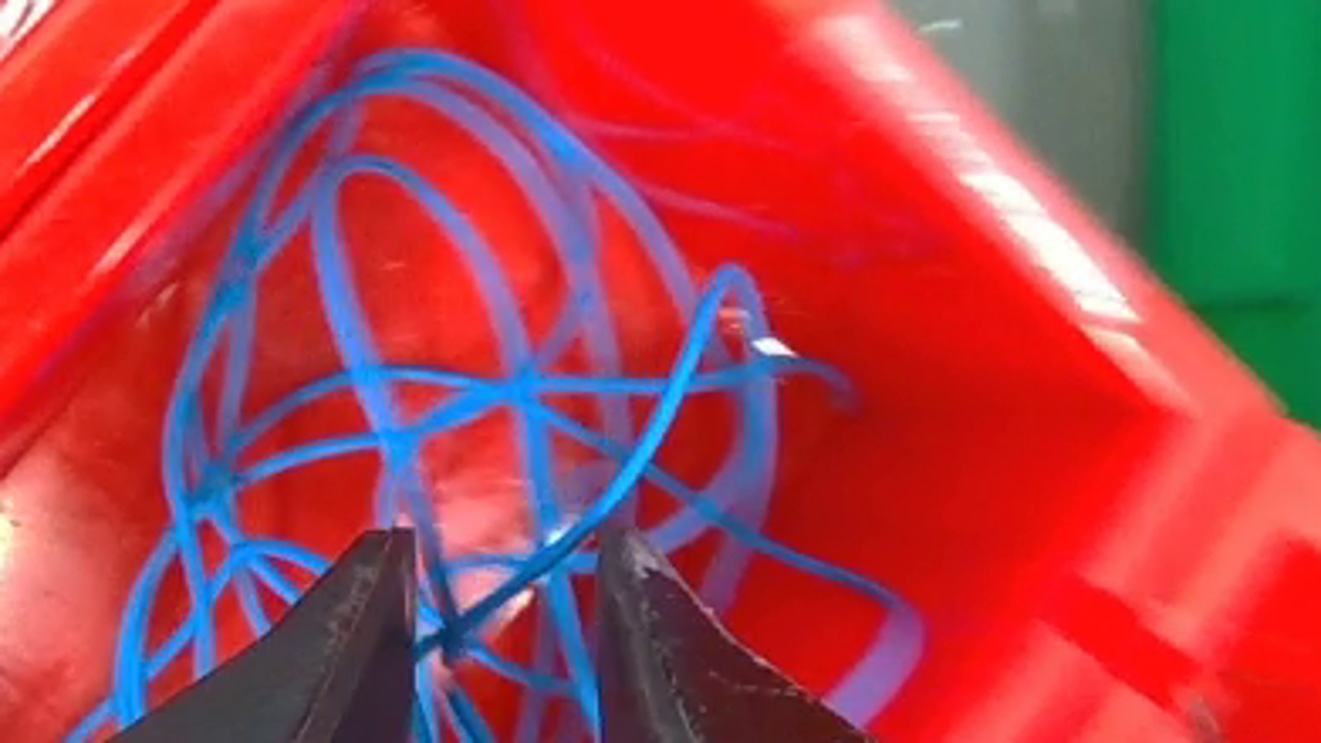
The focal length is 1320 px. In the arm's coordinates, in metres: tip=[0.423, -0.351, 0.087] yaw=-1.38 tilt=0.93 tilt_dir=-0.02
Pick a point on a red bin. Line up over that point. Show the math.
Red bin: pixel (913, 292)
Going straight down, the gripper lands at: (401, 529)
Gap right in the image ~ 0.055 m
Gap up in the image ~ 0.032 m
Image right, in the arm's axes = (cos(yaw), sin(yaw)) = (cos(-1.38), sin(-1.38)) = (0.190, -0.982)
Image up, in the arm's axes = (-sin(yaw), cos(yaw)) = (0.982, 0.190)
Move = gap right * image right + gap up * image up = 0.055 * (0.190, -0.982) + 0.032 * (0.982, 0.190) = (0.042, -0.048) m
New position = tip + move = (0.423, -0.351) + (0.042, -0.048) = (0.465, -0.399) m
Distance to move = sqrt(0.042**2 + (-0.048)**2) = 0.064 m
Lined up before the move (within 0.02 m)? 0.064 >= 0.02, so no
